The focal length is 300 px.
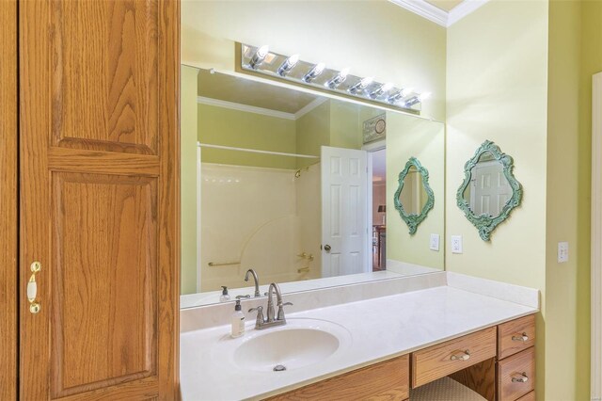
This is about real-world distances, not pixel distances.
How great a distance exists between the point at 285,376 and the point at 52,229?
743 mm

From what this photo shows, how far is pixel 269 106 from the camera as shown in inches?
60.9

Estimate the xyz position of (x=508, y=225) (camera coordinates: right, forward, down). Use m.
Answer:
(1.16, 1.65, 0.14)

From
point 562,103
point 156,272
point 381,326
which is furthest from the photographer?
point 562,103

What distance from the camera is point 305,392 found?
0.90 meters

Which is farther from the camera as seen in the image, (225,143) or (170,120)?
(225,143)

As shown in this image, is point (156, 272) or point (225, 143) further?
point (225, 143)

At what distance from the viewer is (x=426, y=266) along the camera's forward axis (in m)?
1.98

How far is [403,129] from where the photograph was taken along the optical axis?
196 centimetres

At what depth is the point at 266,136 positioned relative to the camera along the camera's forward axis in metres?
1.57

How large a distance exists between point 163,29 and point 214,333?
111 cm

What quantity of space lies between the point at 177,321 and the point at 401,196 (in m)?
1.61

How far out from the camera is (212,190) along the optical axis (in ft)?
4.66

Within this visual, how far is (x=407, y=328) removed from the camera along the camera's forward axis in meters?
1.27

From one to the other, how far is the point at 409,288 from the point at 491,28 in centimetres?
164

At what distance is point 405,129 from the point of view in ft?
6.45

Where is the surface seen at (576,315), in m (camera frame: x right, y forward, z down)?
(1.54, 1.66, 0.65)

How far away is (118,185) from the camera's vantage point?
77cm

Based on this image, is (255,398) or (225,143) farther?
(225,143)

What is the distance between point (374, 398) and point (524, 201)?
1.28 meters

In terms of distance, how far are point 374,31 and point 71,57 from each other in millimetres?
1577

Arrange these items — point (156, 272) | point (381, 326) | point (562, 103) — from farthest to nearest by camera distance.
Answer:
1. point (562, 103)
2. point (381, 326)
3. point (156, 272)

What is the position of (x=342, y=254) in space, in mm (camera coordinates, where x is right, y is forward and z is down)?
(249, 1767, 322)
